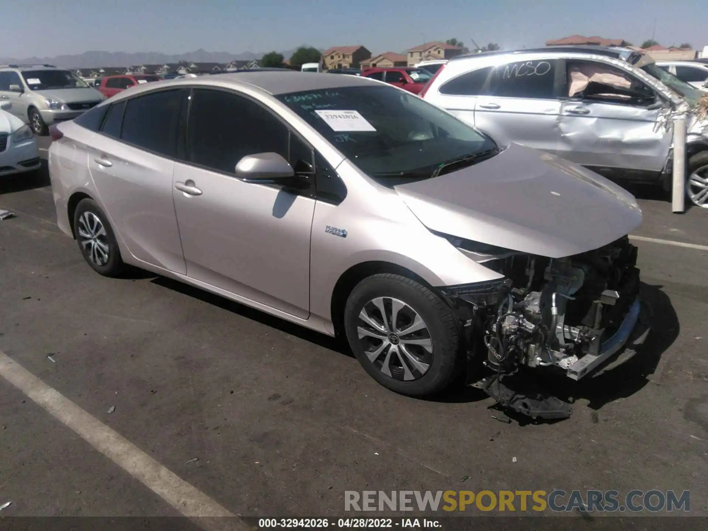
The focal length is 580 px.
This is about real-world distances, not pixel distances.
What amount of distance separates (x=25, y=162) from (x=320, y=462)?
828 cm

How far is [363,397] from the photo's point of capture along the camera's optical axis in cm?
339

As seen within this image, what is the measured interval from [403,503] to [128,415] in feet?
5.46

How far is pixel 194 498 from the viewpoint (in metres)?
2.69

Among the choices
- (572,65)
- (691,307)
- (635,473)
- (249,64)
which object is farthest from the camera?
(249,64)

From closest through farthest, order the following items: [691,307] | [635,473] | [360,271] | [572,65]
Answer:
[635,473] < [360,271] < [691,307] < [572,65]

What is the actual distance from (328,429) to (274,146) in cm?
174

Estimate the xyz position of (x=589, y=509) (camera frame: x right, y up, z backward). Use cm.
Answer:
(104, -107, -257)

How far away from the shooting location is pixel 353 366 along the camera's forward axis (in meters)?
3.72

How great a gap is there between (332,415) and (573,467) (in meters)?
1.26

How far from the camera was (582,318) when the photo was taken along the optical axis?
309 cm

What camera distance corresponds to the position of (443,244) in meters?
2.95

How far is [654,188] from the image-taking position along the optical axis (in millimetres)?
8047

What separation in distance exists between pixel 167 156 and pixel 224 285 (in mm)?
1033

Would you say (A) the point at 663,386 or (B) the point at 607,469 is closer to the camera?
(B) the point at 607,469

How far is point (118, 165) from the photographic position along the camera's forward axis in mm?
4527

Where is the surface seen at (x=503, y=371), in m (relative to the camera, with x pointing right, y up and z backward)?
(0.76, -0.54, -2.97)

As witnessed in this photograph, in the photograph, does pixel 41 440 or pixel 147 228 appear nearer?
pixel 41 440

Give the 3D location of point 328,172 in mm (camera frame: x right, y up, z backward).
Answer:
(-148, 539, -3369)

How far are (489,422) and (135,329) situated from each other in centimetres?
267

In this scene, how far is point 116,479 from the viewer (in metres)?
2.83

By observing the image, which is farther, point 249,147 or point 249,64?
point 249,64

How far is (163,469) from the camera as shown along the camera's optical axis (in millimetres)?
2887
